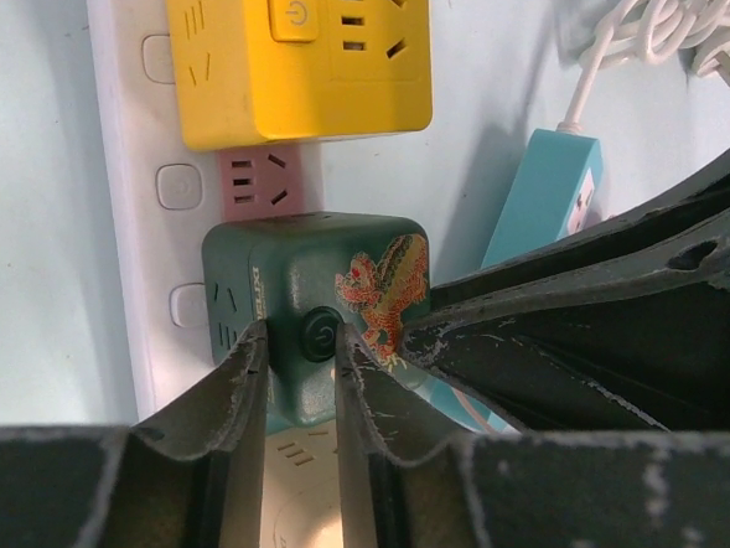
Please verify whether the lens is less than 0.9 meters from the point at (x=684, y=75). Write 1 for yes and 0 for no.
1
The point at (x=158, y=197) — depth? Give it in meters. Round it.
Around 0.17 meters
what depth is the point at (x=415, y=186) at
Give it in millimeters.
Around 277 millimeters
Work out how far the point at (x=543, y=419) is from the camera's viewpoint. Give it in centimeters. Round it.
Around 15 centimeters
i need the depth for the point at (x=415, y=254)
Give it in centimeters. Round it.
Around 16 centimeters
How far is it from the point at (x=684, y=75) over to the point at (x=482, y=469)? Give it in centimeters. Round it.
Around 47 centimeters
